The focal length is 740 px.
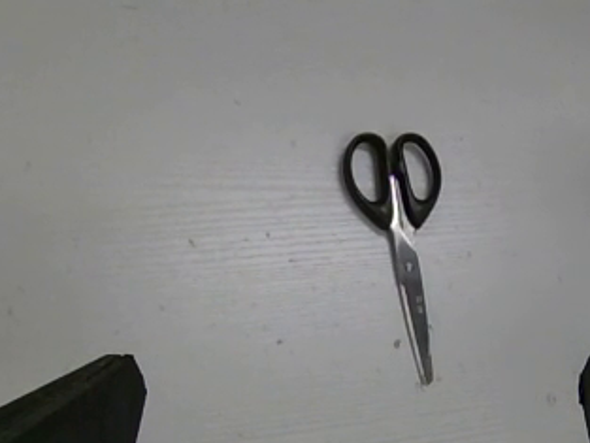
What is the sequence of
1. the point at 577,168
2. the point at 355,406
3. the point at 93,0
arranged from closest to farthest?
the point at 355,406 < the point at 93,0 < the point at 577,168

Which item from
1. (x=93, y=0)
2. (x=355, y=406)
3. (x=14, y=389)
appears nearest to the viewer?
(x=14, y=389)

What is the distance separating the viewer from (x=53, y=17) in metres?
0.45

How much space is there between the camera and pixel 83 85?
43.6 cm

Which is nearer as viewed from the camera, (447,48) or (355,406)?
(355,406)

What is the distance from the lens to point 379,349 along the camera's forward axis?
42.5 cm

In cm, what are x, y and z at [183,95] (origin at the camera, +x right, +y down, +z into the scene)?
(-6.3, -7.2, 44.9)

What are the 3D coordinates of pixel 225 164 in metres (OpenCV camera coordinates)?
(-0.039, -0.032, 0.441)

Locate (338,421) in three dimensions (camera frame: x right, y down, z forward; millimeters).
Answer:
(24, 112, 405)

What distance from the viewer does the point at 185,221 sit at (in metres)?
0.42

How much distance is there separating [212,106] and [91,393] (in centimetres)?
33.7

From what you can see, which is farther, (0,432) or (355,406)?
(355,406)

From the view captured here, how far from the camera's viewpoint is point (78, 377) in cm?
13.0

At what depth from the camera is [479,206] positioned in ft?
1.56

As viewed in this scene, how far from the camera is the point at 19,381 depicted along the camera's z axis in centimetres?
37.4

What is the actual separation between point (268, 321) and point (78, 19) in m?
0.20

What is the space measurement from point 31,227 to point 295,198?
14.4cm

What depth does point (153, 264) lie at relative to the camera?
411 mm

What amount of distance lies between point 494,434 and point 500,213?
144 millimetres

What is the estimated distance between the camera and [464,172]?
48.2 centimetres

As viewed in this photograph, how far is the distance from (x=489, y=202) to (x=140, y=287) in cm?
22.7

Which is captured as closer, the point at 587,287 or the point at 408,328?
the point at 408,328
